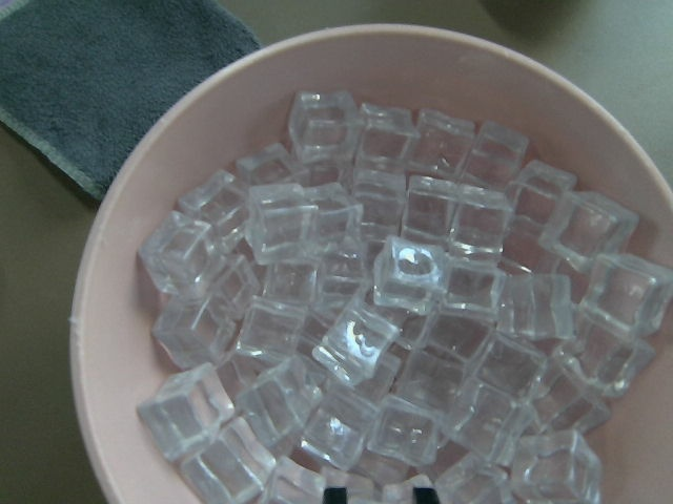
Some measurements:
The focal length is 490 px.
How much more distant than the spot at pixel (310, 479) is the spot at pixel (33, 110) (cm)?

7.2 centimeters

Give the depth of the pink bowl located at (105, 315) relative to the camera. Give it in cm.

15.4 centimeters

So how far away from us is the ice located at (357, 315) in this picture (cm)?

19.4 centimeters

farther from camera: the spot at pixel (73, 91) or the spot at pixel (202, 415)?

The spot at pixel (73, 91)

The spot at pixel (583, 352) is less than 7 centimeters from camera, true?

No

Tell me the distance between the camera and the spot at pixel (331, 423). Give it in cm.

18.9 centimeters

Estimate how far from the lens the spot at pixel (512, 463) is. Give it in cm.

18.2 centimeters

